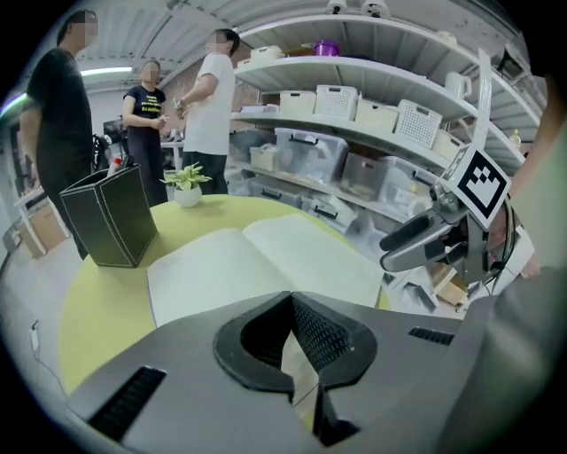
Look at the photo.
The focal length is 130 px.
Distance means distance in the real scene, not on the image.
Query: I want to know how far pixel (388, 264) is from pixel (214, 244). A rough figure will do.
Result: 24 centimeters
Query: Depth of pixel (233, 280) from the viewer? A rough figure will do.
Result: 14 centimeters
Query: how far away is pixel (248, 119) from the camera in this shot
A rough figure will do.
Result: 92 centimeters
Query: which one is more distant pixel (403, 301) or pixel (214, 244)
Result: Pixel (403, 301)
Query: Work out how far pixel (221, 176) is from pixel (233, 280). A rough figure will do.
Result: 97 centimeters
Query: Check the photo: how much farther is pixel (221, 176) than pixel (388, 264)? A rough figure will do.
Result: 76 centimeters
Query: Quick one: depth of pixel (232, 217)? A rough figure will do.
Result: 26 centimeters
